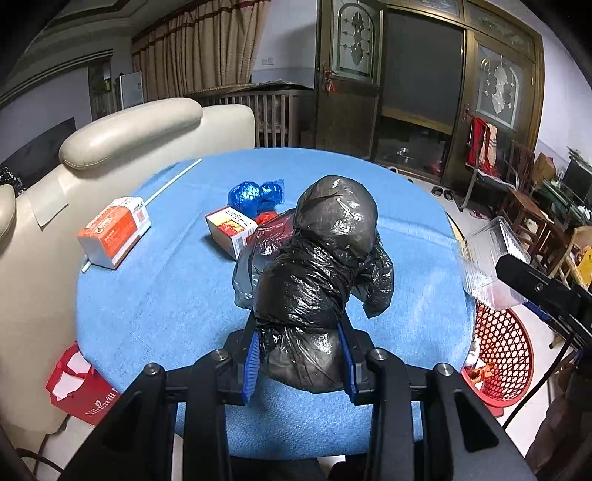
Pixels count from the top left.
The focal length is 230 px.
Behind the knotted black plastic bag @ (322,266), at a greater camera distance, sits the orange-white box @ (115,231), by 0.187 m.
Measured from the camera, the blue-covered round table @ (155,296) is 0.272 m away.
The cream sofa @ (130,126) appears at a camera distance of 0.437 m.
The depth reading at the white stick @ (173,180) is 0.578 m.
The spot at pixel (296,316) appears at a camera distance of 0.096 m.
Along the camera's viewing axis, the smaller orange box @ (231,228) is 0.317 m out.
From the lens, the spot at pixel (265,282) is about 0.108 m away.
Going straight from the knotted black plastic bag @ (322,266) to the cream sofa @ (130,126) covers 0.685 m.
